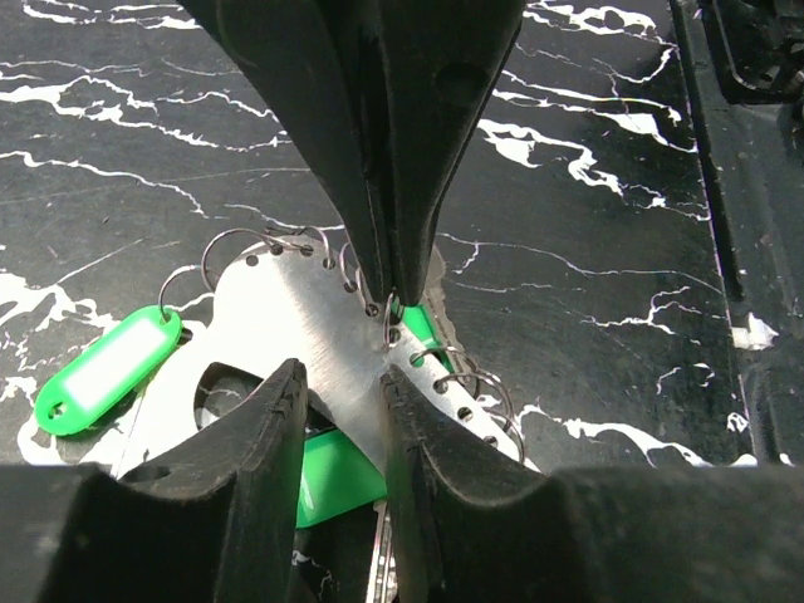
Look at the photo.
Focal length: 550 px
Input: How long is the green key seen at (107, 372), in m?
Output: 0.049 metres.
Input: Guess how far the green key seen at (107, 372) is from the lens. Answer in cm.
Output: 15.6 centimetres.
